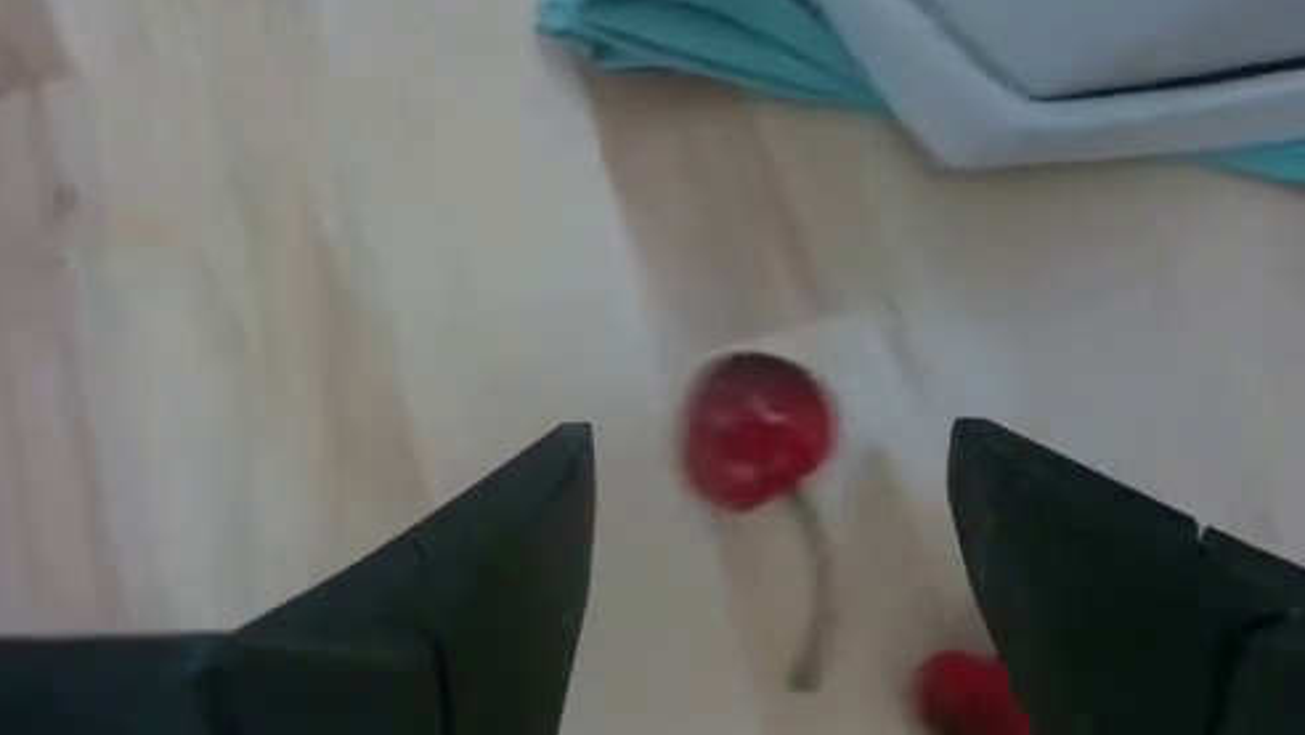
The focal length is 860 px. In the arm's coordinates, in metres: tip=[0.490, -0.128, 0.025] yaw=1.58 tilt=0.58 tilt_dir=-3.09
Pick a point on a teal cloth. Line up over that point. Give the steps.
Teal cloth: pixel (690, 6)
Going straight down, the gripper lands at: (769, 459)
Gap right in the image ≈ -0.012 m
Gap up in the image ≈ 0.075 m
Image right, in the arm's axes = (cos(yaw), sin(yaw)) = (cos(1.58), sin(1.58)) = (-0.009, 1.000)
Image up, in the arm's axes = (-sin(yaw), cos(yaw)) = (-1.000, -0.009)
Move = gap right * image right + gap up * image up = -0.012 * (-0.009, 1.000) + 0.075 * (-1.000, -0.009) = (-0.075, -0.013) m
Target = tip + move = (0.490, -0.128) + (-0.075, -0.013) = (0.415, -0.141) m
Distance to move = sqrt((-0.075)^2 + (-0.013)^2) = 0.076 m
Lined up to begin with (within 0.02 m)? 0.076 >= 0.02, so no
